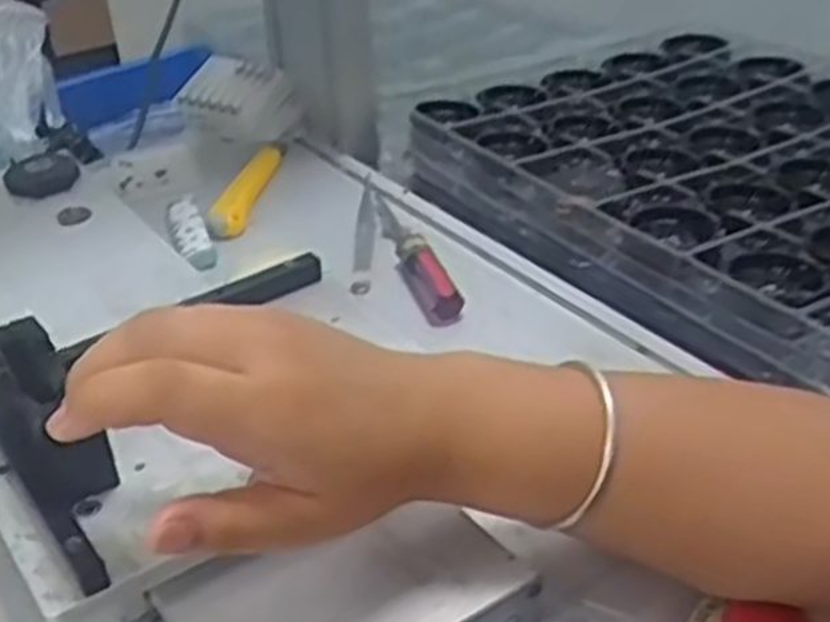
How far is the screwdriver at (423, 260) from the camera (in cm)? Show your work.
Edge pixels: (373, 194), (454, 323)
Actual size parallel to the image plane ≈ 8.7 cm
Apparent size = √((454 − 373)² + (323 − 194)²) = 152 px
Focal length ≈ 1030 px
Distance from the camera = focal length × actual size ÷ apparent size = 1030 × 8.7 ÷ 152 = 59.0 cm
